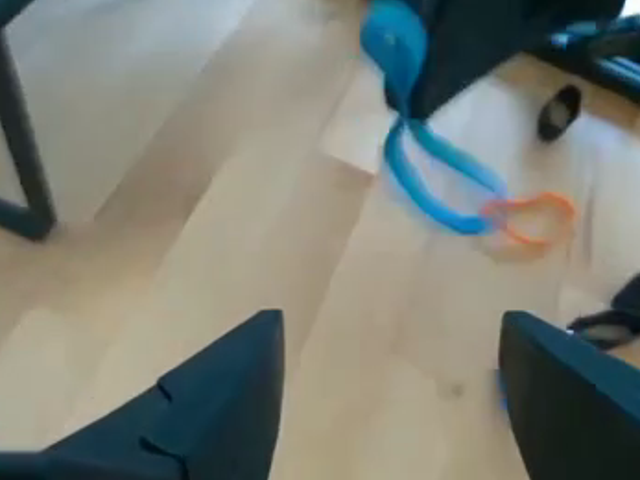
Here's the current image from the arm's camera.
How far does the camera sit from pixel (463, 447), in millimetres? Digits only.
324
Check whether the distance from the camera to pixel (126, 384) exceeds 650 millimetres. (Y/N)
N
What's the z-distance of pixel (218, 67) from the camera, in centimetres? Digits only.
42.6
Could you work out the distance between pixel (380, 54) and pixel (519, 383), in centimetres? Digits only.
8.2
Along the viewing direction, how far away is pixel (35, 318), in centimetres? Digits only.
31.3
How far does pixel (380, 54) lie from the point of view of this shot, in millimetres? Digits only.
139
